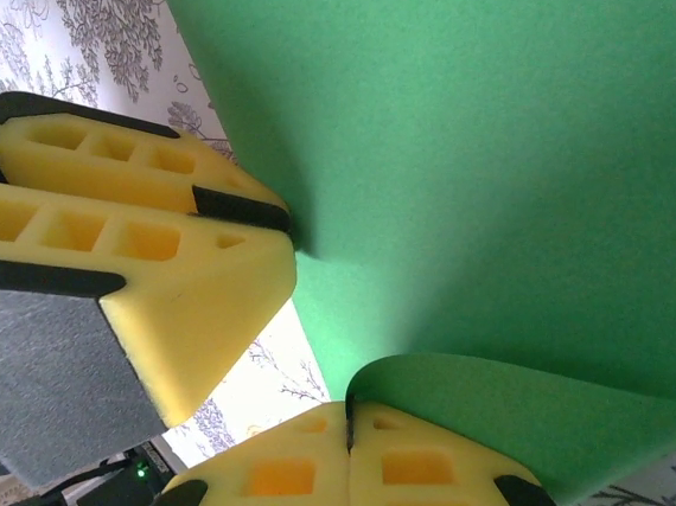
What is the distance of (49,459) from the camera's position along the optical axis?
0.087 meters

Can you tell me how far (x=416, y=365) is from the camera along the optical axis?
7.4 cm

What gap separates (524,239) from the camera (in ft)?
0.213

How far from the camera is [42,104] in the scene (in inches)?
4.18

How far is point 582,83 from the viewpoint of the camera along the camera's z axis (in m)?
0.052

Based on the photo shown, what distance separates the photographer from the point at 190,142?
0.113 metres

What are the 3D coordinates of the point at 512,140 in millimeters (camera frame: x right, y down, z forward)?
(23, -15, 61)

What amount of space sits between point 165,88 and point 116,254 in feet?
0.238

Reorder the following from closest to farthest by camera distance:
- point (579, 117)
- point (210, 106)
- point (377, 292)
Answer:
point (579, 117) → point (377, 292) → point (210, 106)

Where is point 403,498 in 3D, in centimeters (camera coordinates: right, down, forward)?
(0.8, 3.1, 5.8)

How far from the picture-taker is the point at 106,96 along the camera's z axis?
169 mm

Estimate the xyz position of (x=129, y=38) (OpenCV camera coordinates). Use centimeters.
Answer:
(-6.2, -6.4, 13.6)

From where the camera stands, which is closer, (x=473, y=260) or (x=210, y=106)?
(x=473, y=260)

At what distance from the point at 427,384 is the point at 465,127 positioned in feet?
0.131

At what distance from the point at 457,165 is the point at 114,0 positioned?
12.2cm

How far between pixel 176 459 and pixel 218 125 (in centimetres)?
31.5

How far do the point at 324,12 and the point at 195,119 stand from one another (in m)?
0.060

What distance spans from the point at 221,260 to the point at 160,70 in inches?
2.97

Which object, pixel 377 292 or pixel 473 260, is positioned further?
pixel 377 292

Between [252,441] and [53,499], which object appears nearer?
[252,441]

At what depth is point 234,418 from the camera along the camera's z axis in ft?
0.660

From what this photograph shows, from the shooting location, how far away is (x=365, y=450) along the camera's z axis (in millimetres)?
70

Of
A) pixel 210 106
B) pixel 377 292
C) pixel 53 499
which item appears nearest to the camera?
pixel 377 292
